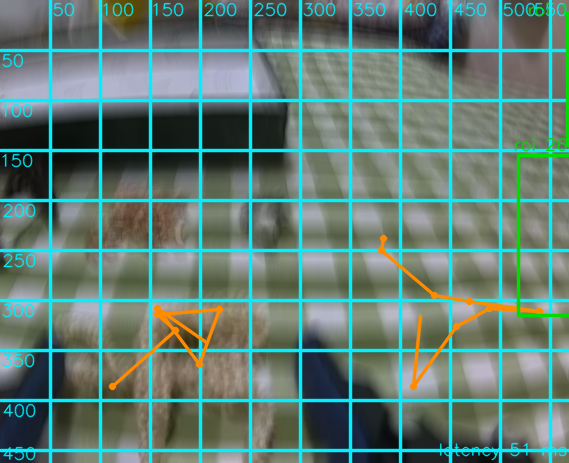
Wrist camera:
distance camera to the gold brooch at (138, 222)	0.167 m
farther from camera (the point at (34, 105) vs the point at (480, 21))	the point at (480, 21)
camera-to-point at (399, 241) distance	0.181 m
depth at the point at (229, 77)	0.320 m
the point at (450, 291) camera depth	0.159 m
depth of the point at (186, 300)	0.141 m
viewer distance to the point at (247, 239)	0.170 m
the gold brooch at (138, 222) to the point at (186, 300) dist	0.048 m
